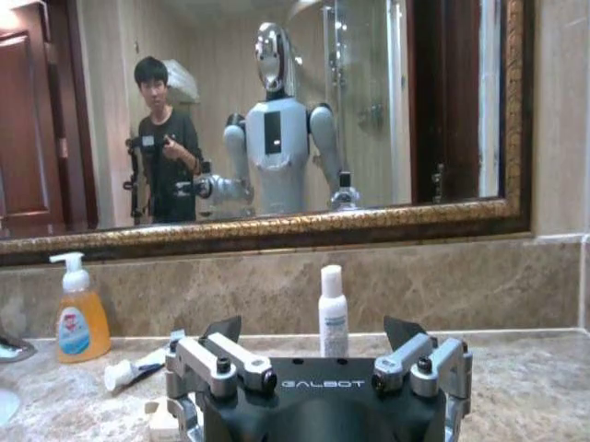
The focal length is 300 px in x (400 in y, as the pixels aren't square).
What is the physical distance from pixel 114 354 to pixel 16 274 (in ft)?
1.02

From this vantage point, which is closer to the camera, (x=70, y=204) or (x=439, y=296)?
(x=439, y=296)

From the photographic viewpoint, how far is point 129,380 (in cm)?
47.8

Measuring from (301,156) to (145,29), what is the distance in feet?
6.28

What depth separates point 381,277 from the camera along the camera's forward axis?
1.816 feet

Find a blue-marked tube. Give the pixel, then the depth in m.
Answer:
(135, 371), 0.483 m

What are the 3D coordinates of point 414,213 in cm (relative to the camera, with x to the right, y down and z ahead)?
(20.3, -1.7, 52.0)

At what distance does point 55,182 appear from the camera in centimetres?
209.7

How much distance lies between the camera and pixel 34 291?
2.205 feet

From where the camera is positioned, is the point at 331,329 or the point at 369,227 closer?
the point at 331,329

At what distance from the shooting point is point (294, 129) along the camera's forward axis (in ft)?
4.33

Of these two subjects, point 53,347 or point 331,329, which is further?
point 53,347

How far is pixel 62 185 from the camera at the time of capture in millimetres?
2106

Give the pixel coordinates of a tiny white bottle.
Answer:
(333, 312)

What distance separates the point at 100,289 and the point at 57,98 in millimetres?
2105

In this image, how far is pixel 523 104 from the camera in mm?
489

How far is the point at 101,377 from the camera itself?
515 mm

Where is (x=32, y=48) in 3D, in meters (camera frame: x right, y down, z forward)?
(-1.856, -0.934, 2.092)

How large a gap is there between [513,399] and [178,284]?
57.9cm

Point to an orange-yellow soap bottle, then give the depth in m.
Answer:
(82, 314), 0.568 m
